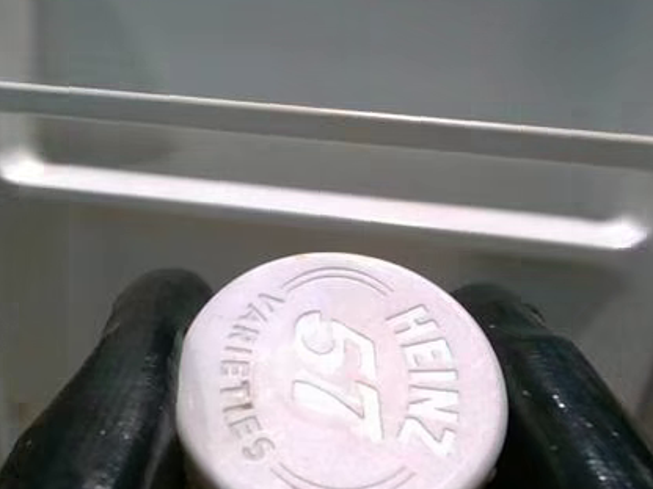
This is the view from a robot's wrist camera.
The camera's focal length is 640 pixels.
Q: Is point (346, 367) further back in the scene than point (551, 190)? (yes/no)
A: No.
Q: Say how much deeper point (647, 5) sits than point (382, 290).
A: 19.3 centimeters.
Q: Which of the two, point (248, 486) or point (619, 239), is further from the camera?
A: Point (619, 239).
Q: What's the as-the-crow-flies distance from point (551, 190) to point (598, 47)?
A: 6.4 centimeters.
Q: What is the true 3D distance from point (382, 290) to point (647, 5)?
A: 25.0 centimeters.
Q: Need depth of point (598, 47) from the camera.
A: 28.2 centimeters.
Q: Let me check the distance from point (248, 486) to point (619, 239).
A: 25.5 centimeters.
